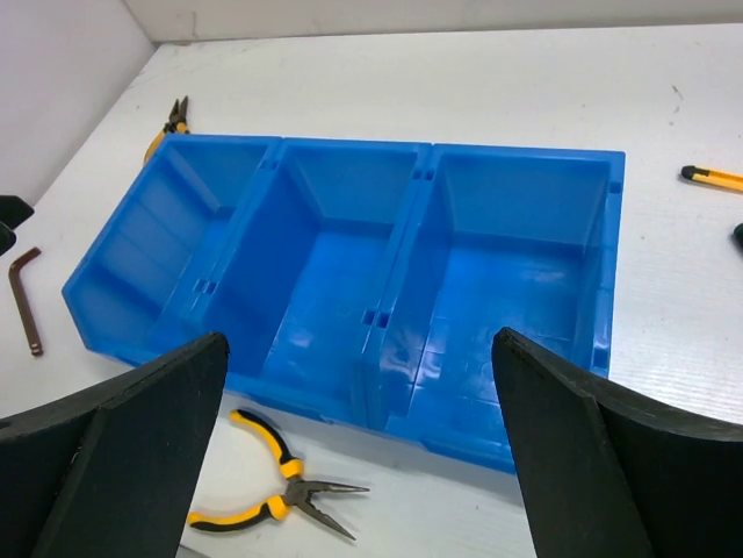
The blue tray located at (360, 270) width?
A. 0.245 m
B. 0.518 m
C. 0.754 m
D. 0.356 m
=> A.
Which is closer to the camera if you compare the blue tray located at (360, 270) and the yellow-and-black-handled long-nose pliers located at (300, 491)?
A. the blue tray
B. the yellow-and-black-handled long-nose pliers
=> B.
